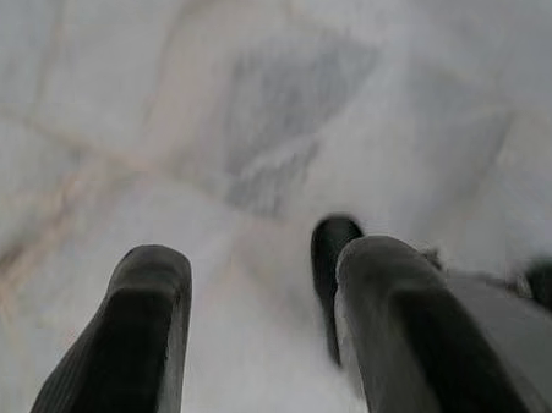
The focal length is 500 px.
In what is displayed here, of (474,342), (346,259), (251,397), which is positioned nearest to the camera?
(474,342)

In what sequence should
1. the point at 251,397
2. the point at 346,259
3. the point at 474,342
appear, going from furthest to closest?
the point at 251,397
the point at 346,259
the point at 474,342

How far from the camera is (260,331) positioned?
23.82 inches

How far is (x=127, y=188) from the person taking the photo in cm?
60.9

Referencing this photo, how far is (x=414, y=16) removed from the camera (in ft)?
2.031

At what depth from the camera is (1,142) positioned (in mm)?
609

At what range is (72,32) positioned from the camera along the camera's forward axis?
613 mm

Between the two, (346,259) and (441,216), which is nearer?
(346,259)

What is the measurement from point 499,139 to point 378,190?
15.5 cm

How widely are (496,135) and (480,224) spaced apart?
0.355 ft

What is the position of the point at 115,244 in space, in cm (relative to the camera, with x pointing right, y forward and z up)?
(-20.3, 60.7, -4.9)

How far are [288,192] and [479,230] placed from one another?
0.235m

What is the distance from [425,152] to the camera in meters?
0.617

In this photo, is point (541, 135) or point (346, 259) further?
point (541, 135)

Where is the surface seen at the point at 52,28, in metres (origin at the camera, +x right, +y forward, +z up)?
(-0.282, 0.613, 0.224)

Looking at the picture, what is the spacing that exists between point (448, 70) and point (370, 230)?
21.2 cm

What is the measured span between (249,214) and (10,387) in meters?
0.383

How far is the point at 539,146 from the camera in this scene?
0.618m

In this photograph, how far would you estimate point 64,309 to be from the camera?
60.3cm

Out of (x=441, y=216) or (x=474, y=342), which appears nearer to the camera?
(x=474, y=342)

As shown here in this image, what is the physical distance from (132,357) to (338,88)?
58.7 centimetres

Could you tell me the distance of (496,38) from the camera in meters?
0.620

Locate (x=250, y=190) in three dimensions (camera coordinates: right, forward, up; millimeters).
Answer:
(-33, 612, 19)
